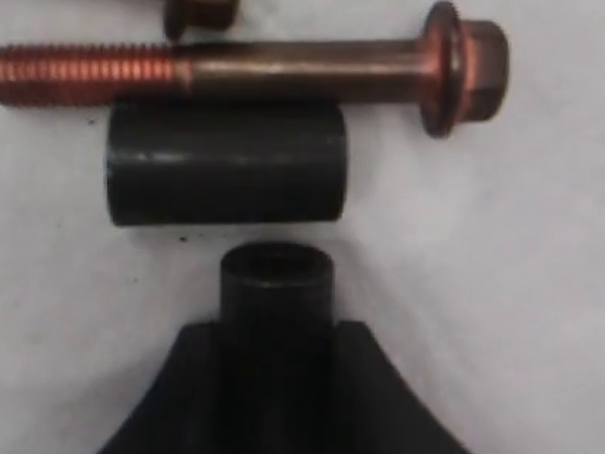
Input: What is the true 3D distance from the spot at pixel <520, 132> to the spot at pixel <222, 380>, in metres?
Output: 0.065
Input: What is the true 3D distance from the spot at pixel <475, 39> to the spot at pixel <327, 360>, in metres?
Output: 0.052
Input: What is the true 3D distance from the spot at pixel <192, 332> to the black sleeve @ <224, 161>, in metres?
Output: 0.028
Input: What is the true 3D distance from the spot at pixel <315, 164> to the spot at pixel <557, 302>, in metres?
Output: 0.059
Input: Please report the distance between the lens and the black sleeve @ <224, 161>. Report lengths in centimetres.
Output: 10.2
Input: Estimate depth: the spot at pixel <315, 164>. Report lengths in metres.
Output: 0.105
